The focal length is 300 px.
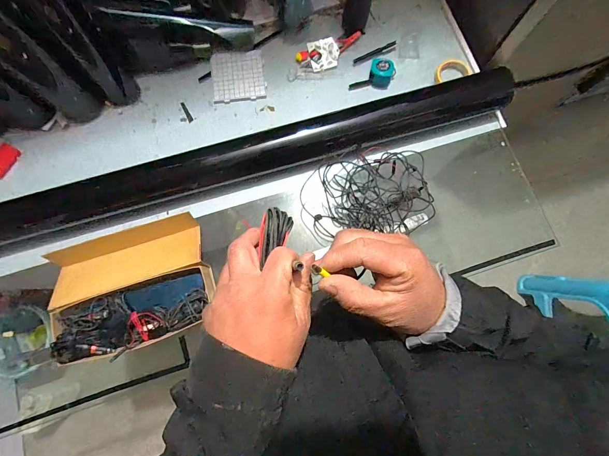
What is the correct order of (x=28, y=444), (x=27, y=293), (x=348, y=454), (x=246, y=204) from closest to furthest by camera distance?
1. (x=348, y=454)
2. (x=246, y=204)
3. (x=27, y=293)
4. (x=28, y=444)

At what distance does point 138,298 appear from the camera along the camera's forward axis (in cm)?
72.9

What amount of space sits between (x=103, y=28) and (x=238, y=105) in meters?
0.345

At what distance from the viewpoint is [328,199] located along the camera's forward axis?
0.799 metres

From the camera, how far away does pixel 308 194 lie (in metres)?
0.809

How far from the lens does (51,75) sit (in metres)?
0.747

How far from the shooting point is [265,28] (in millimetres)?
870

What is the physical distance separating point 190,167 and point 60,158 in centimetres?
33.3

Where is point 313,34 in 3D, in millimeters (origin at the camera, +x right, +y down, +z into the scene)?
(28, -590, 925)

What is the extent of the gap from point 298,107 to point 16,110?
2.414 ft

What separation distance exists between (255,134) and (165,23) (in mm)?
348

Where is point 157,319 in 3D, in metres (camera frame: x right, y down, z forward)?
(-0.342, 0.214, 0.708)

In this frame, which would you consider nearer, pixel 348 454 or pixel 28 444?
pixel 348 454

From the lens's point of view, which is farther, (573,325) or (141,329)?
(573,325)

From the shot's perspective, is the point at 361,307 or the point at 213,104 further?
the point at 213,104

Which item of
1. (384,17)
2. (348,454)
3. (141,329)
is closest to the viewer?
(348,454)

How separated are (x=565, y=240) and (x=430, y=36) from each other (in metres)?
1.543

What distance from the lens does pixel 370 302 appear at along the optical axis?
0.825 ft

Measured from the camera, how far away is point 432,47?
0.904m

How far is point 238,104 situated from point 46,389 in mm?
1409

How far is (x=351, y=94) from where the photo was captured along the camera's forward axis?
2.849 ft

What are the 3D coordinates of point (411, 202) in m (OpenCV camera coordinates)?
(0.261, -0.061, 0.740)

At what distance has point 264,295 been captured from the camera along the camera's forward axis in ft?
0.830
